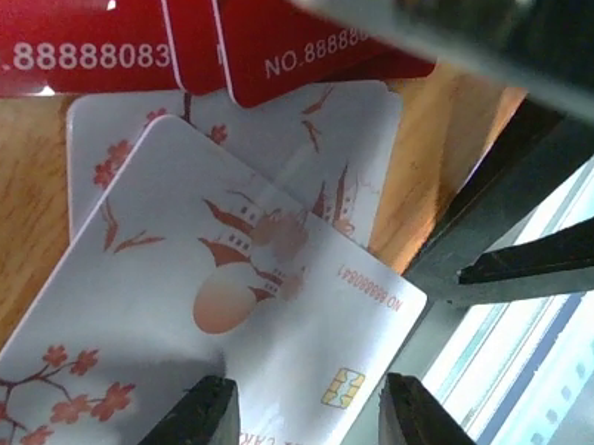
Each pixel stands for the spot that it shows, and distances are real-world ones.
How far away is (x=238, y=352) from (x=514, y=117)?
0.072 metres

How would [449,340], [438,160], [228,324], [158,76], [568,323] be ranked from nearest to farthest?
1. [158,76]
2. [228,324]
3. [438,160]
4. [449,340]
5. [568,323]

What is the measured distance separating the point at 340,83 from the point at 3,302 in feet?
0.185

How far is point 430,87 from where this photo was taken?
10.7 cm

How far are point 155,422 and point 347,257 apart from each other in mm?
44

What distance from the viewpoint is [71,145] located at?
66 millimetres

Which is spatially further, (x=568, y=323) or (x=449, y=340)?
(x=568, y=323)

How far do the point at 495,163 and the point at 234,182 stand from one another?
0.060 m

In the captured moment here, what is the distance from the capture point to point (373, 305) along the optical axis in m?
0.122

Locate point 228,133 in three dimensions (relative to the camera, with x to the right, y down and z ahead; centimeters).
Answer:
(-0.9, -1.2, 8.0)

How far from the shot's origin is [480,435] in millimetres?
196

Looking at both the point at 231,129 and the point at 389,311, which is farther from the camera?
the point at 389,311

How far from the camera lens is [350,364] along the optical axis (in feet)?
0.410

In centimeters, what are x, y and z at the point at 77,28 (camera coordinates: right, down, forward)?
(-2.3, -2.1, 6.1)

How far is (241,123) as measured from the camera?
0.080 metres

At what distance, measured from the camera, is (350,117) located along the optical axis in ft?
0.313

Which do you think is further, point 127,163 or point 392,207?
point 392,207

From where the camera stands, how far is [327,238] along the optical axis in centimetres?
10.3

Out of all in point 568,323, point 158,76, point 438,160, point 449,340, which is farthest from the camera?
point 568,323

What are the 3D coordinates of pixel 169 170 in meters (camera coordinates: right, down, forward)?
(-0.017, -0.007, 0.075)

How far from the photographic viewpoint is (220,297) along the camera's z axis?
0.091 metres

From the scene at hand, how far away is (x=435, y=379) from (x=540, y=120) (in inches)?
3.23
